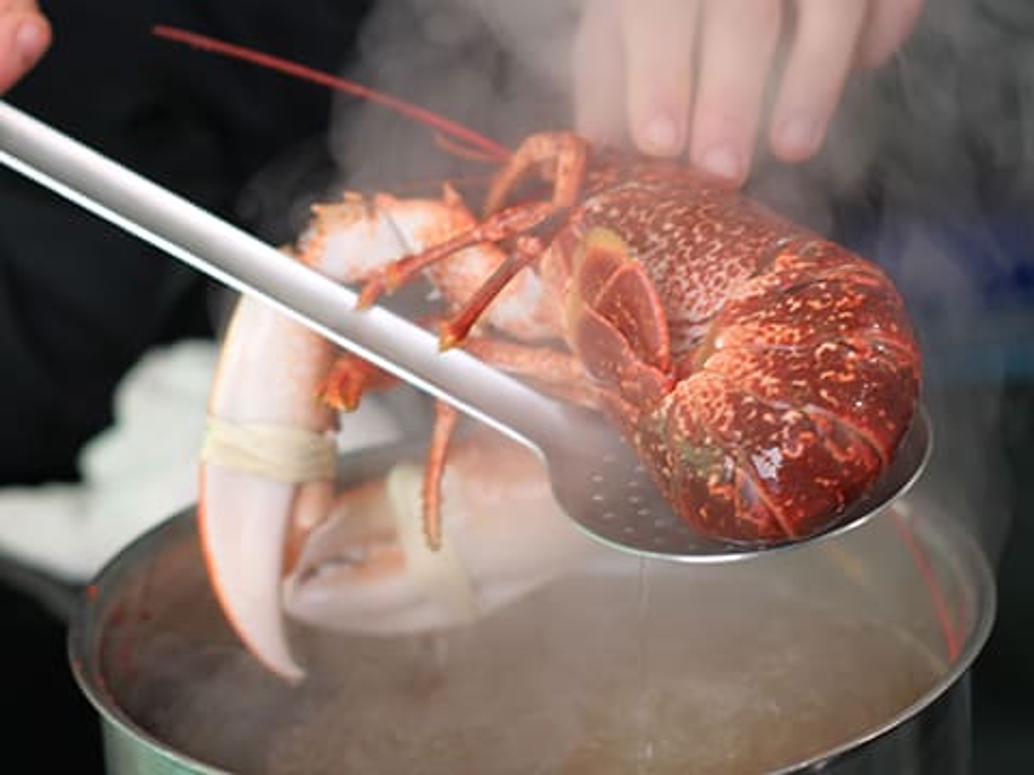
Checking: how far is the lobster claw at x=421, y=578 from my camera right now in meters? 0.81 m
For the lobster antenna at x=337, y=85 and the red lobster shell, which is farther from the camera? the lobster antenna
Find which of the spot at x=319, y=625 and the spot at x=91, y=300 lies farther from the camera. the spot at x=91, y=300
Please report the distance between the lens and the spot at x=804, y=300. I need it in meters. 0.67 m
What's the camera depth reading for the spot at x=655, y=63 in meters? 0.73 m
